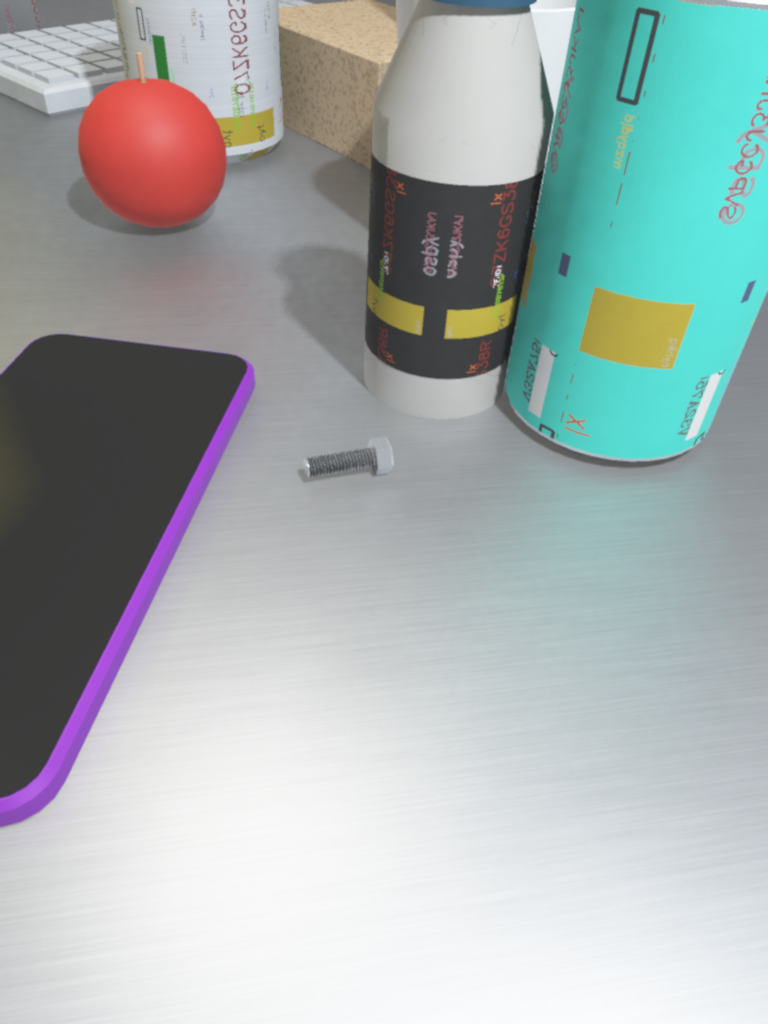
camera range to the bolt at pixel (x=353, y=460) (centimeters):
21.6
depth of the point at (x=600, y=231) (centimeters):
18.7
the point at (x=516, y=242) range from camera (centimeters):
21.0
